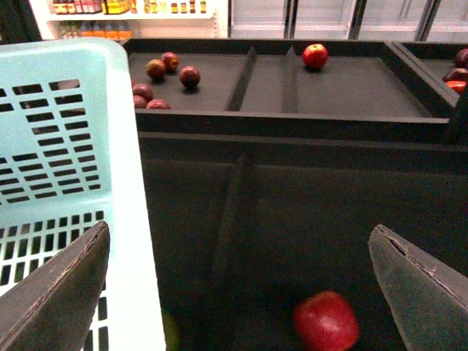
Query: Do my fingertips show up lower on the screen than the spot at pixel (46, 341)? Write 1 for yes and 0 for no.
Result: 0
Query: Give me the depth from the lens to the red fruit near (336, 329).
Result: 15.3 in
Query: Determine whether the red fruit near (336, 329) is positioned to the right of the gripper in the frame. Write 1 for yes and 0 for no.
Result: 1
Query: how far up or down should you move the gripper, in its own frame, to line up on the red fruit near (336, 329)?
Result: 11.9 in down
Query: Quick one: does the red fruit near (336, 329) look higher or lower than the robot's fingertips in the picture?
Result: lower
